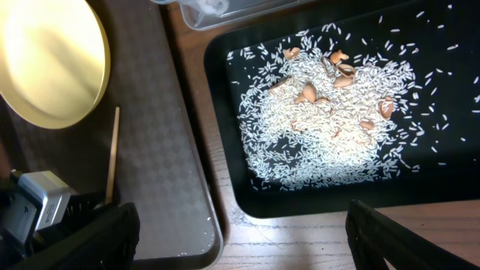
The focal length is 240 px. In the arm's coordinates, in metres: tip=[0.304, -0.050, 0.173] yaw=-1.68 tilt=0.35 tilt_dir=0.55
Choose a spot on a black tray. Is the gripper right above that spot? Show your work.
Black tray: pixel (448, 183)
Going straight down, the gripper lands at: (275, 141)
Gap right in the image ≈ 0.165 m
Gap up in the image ≈ -0.031 m
Image right, in the arm's axes = (cos(yaw), sin(yaw)) = (cos(-1.68), sin(-1.68)) = (-0.109, -0.994)
Image up, in the arm's axes = (-sin(yaw), cos(yaw)) = (0.994, -0.109)
Move = gap right * image right + gap up * image up = 0.165 * (-0.109, -0.994) + (-0.031) * (0.994, -0.109) = (-0.049, -0.161) m
Target = tip + move = (0.304, -0.050) + (-0.049, -0.161) = (0.255, -0.211) m
Distance to move = sqrt((-0.049)^2 + (-0.161)^2) = 0.168 m
Lined up (within 0.02 m)? 0.168 >= 0.02, so no
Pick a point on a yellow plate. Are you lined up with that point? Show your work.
Yellow plate: pixel (54, 42)
Going straight down, the gripper lands at: (275, 141)
Gap right in the image ≈ -0.287 m
Gap up in the image ≈ 0.119 m
Image right, in the arm's axes = (cos(yaw), sin(yaw)) = (cos(-1.68), sin(-1.68)) = (-0.109, -0.994)
Image up, in the arm's axes = (-sin(yaw), cos(yaw)) = (0.994, -0.109)
Move = gap right * image right + gap up * image up = -0.287 * (-0.109, -0.994) + 0.119 * (0.994, -0.109) = (0.150, 0.272) m
Target = tip + move = (0.304, -0.050) + (0.150, 0.272) = (0.454, 0.222) m
Distance to move = sqrt(0.150^2 + 0.272^2) = 0.311 m
Lined up (within 0.02 m)? 0.311 >= 0.02, so no
